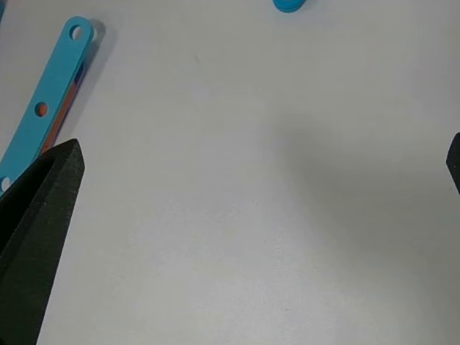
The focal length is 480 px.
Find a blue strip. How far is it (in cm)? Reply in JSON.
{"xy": [67, 59], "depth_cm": 28.2}
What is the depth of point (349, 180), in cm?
23.9
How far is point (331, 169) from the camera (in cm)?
24.2
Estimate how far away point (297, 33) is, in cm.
25.5
